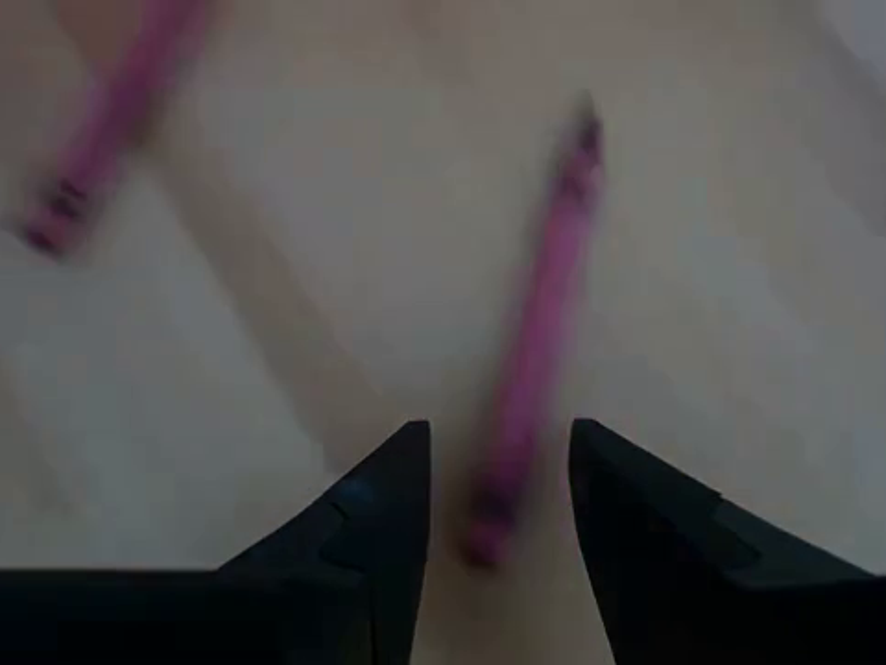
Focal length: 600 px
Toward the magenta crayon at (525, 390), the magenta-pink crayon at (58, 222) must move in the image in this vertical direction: down.
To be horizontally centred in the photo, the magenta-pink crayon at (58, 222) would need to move right.
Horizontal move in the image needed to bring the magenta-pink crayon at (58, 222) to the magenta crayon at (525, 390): right.
